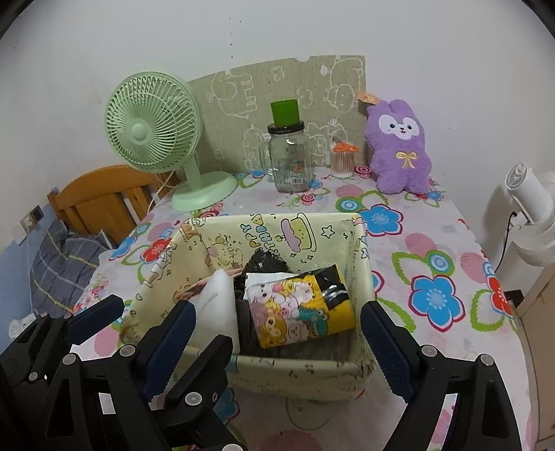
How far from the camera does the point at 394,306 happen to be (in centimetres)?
22.8

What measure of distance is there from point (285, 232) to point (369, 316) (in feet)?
0.484

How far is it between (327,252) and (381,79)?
448mm

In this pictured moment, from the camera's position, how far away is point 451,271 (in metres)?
0.244

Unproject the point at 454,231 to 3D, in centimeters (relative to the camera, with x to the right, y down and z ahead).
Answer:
(30.0, 0.4, 30.5)

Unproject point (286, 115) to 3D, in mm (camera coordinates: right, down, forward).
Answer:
(17, -206, 392)

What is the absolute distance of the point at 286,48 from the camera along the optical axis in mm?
409

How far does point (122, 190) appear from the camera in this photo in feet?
2.256

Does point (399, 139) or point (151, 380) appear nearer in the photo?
point (151, 380)

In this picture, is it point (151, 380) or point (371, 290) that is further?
point (371, 290)

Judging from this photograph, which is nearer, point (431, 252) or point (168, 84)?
point (431, 252)

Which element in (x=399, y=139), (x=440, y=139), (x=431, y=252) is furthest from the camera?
(x=440, y=139)

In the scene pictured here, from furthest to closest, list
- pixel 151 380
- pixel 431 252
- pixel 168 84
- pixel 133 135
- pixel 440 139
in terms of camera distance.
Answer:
pixel 440 139
pixel 133 135
pixel 168 84
pixel 431 252
pixel 151 380

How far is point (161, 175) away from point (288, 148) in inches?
16.41

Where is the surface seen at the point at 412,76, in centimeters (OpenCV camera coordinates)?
(31.4, -35.7, 38.3)

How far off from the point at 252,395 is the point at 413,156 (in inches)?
18.43

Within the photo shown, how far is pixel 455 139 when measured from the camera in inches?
17.19

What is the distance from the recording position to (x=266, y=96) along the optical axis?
1.605 feet

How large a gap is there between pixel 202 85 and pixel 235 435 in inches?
26.39

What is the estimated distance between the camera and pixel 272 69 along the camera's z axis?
44.7 cm

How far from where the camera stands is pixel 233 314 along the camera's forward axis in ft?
0.552

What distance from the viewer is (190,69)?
45.9cm

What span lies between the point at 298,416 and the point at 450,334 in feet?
0.604
